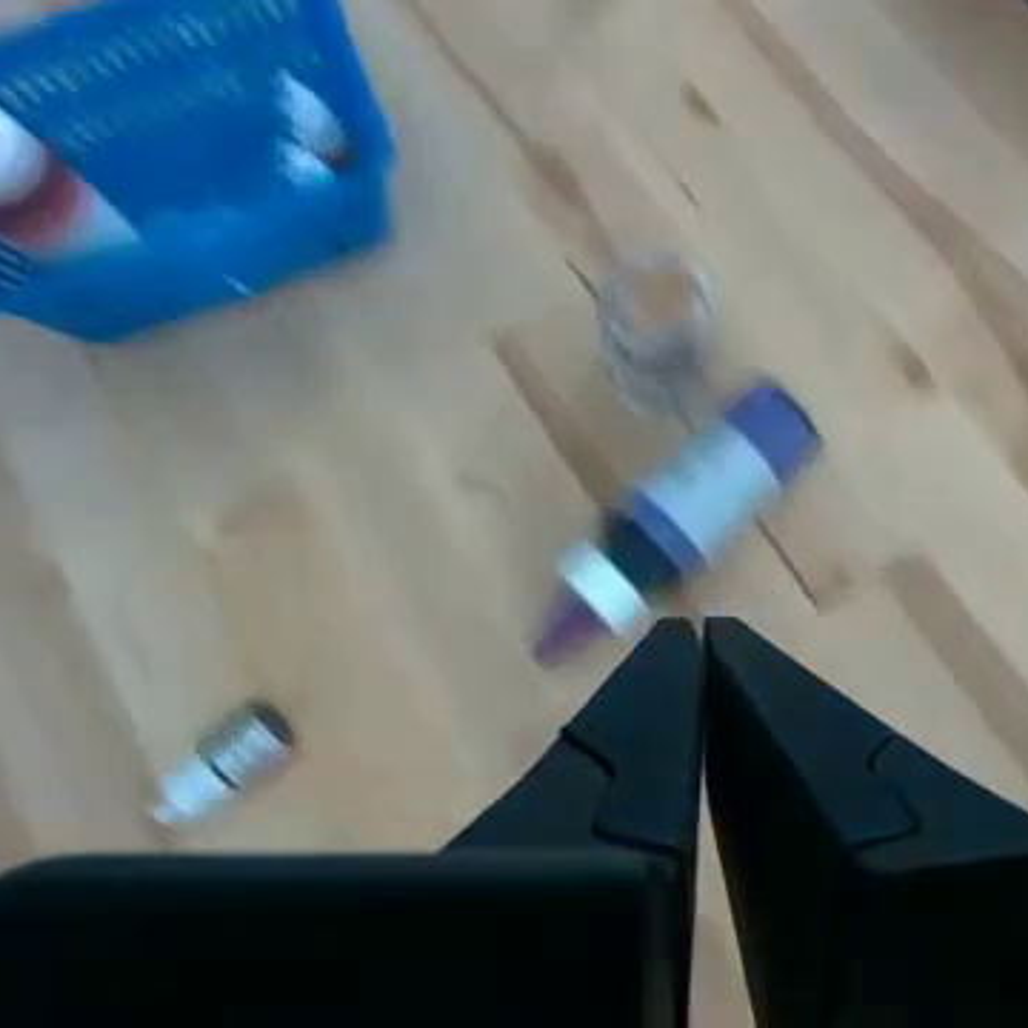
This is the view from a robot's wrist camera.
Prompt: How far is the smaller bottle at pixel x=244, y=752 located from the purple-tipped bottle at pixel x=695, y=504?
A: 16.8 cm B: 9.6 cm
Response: A

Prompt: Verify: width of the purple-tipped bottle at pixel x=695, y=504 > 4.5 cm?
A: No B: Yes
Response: A

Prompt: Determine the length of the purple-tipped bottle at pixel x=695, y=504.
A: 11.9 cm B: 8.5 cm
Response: A

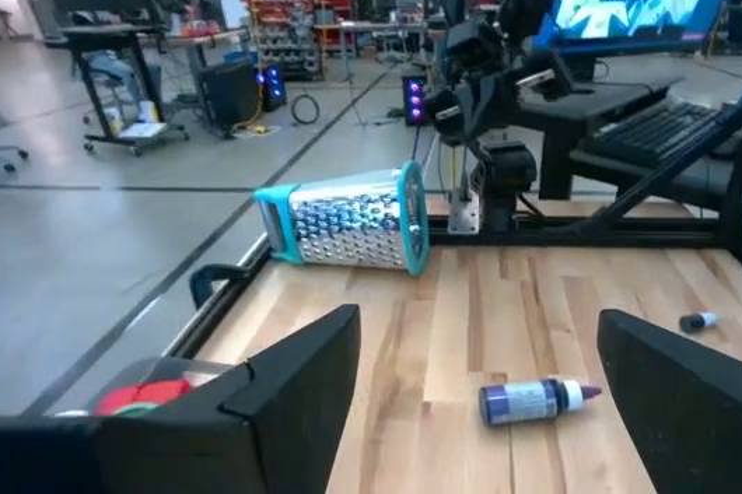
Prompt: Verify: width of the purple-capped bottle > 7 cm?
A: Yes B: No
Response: B

